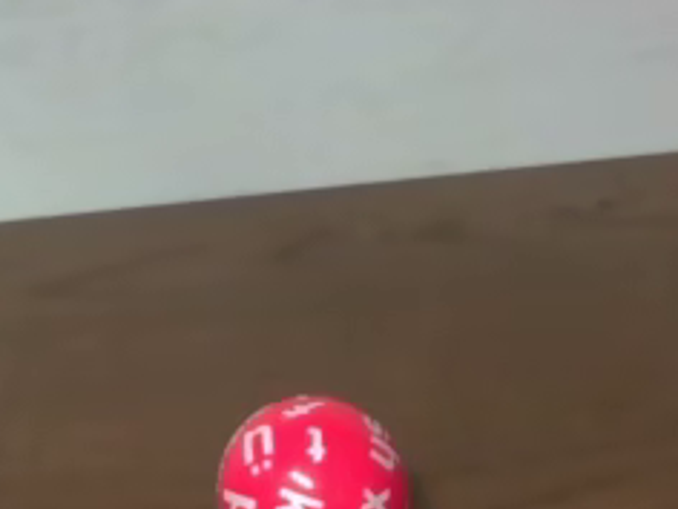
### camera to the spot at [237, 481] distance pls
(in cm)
29.1cm.

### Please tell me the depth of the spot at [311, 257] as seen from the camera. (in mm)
532mm.

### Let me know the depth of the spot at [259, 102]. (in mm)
590mm.

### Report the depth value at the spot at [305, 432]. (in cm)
28.8cm.

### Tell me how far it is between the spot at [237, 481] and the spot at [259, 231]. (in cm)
28.6cm.

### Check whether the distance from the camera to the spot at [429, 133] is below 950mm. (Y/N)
Y.

